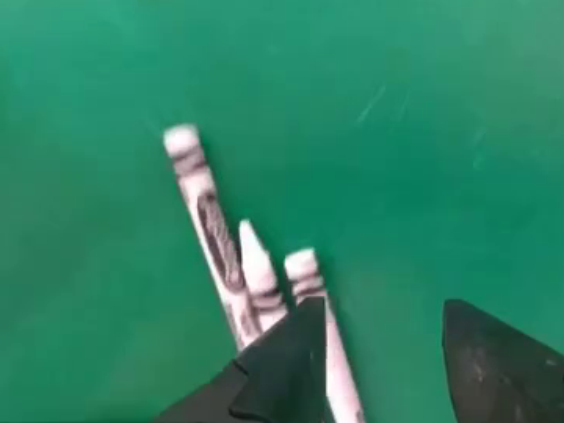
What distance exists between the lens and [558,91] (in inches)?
4.73

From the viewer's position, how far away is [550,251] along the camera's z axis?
12.7 cm

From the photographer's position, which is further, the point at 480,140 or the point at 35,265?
the point at 35,265

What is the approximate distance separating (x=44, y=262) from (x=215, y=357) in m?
0.06

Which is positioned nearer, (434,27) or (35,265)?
(434,27)

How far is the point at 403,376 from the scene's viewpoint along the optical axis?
0.14 meters

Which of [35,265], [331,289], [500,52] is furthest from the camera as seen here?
[35,265]

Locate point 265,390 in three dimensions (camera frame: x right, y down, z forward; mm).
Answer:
(-2, 23, 65)

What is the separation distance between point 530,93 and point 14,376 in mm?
180

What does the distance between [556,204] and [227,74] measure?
93 millimetres

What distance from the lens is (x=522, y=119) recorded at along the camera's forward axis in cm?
12.3

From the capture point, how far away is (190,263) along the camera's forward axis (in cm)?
15.2

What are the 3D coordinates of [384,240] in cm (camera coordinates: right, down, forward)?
(2.8, 0.8, 13.7)

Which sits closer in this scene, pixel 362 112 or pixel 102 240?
pixel 362 112

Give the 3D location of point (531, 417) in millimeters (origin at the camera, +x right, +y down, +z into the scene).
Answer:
(33, 27, 62)

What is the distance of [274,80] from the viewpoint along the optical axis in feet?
0.45

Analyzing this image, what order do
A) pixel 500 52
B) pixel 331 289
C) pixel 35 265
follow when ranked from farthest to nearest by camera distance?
pixel 35 265, pixel 331 289, pixel 500 52

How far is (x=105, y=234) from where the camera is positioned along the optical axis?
0.16 metres

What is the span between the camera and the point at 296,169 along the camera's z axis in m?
0.14

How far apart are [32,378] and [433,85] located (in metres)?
0.15

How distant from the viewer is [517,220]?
128 mm

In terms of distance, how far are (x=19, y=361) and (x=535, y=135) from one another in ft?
0.56

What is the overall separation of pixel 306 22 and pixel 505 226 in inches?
2.93
